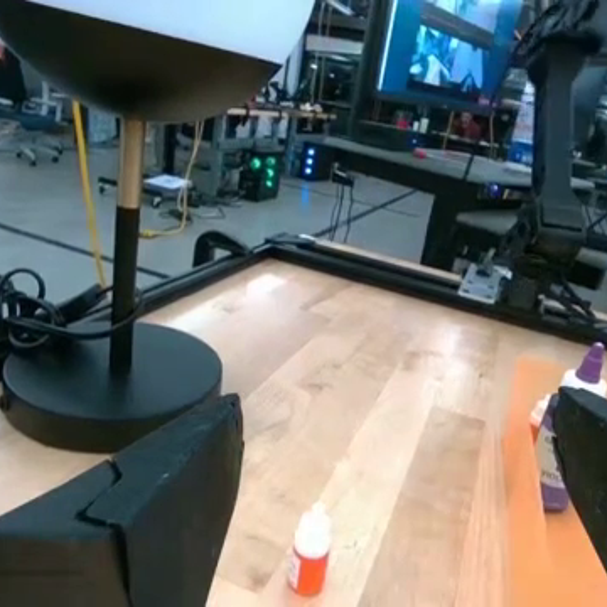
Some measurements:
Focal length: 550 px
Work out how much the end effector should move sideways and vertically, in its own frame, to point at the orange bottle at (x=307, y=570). Left: 0.029 metres, down: 0.162 metres
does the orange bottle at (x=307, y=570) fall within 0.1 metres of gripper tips No
